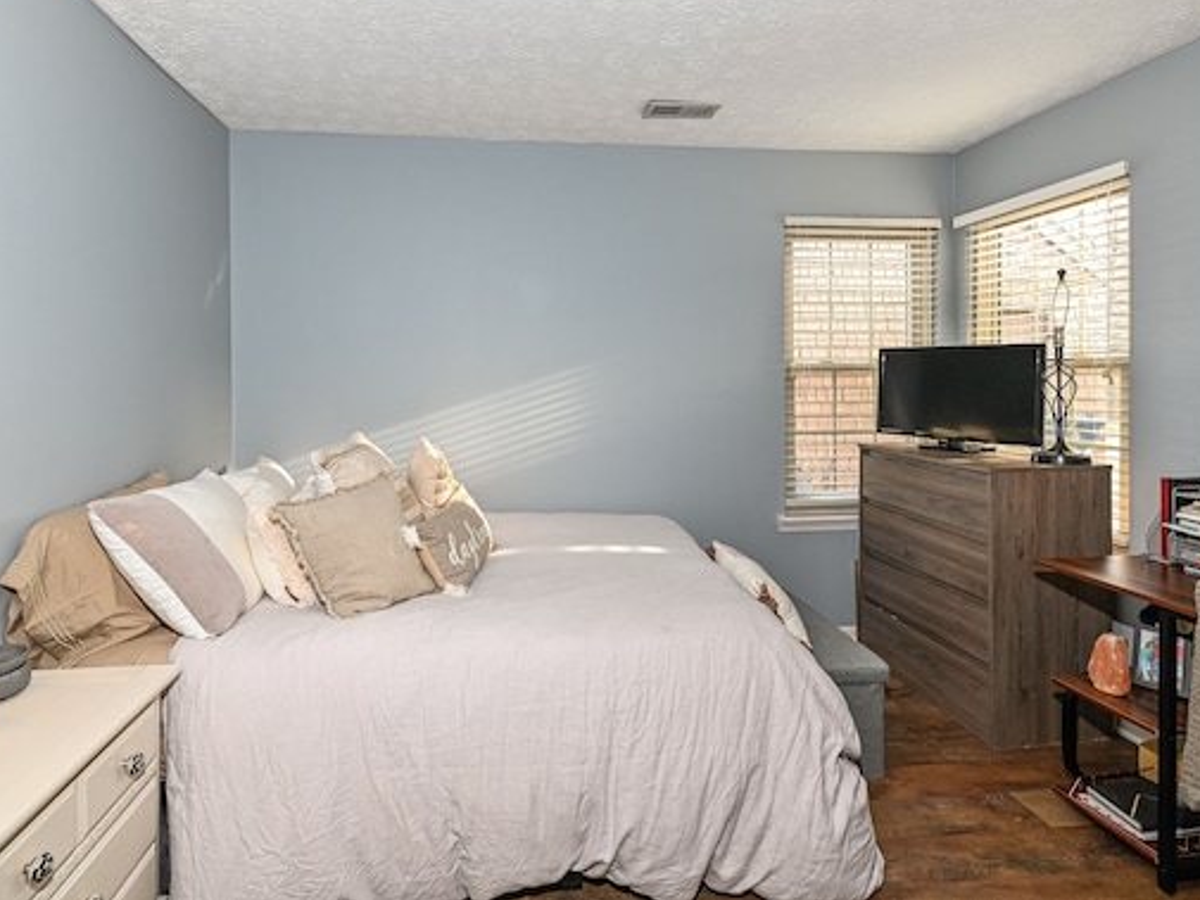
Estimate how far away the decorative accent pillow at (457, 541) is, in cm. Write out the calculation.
Endpoints: (455, 501), (455, 592)
True size ≈ 30.1 cm
Size in the image = 592 − 501 = 91 px
Focal length ≈ 780 px
Depth = focal length × true size ÷ size in the image = 780 × 30.1 ÷ 91 = 258.0 cm
